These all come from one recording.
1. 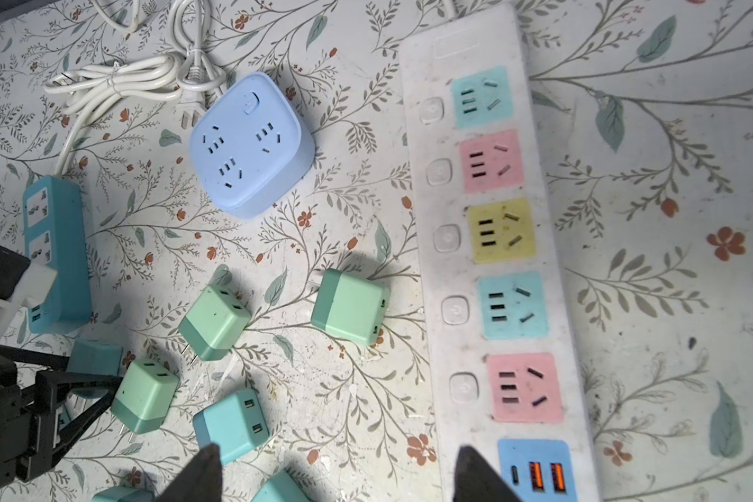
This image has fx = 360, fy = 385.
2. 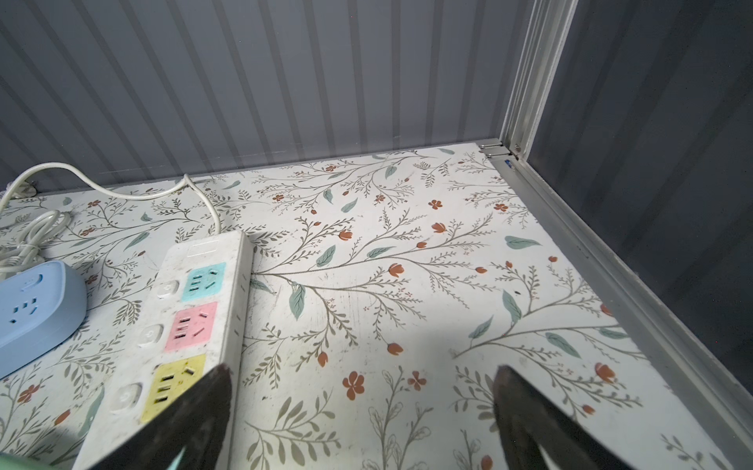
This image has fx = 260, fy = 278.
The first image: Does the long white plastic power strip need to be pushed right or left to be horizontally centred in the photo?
left

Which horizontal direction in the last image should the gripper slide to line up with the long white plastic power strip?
left

